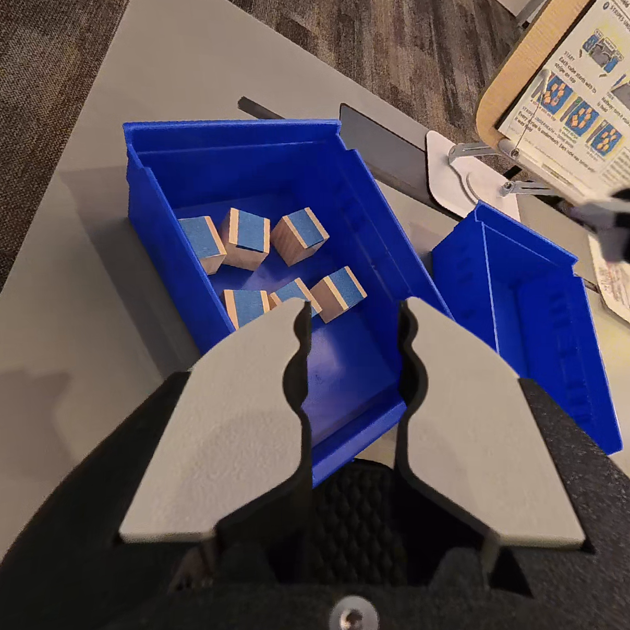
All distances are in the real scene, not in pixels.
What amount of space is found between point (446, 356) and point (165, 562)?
6.9 cm

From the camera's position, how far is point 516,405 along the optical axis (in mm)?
82

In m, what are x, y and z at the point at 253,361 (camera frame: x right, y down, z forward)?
(-0.014, 0.011, 0.099)

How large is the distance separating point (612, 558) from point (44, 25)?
1723 mm

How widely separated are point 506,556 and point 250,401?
0.054 m

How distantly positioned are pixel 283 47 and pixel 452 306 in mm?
431

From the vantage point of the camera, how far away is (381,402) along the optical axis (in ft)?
1.437

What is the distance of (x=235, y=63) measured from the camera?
0.545 metres

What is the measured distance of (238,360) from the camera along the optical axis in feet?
0.329

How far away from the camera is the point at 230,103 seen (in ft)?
1.685

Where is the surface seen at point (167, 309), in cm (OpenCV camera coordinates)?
(-12.5, -0.4, 38.0)

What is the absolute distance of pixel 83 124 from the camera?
41.1 centimetres

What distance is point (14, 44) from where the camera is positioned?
125.0 cm

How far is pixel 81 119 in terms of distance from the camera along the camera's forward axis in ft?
1.357

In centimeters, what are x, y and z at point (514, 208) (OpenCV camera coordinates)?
(37.6, -19.6, 75.8)

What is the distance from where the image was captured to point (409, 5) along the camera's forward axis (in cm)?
265.2
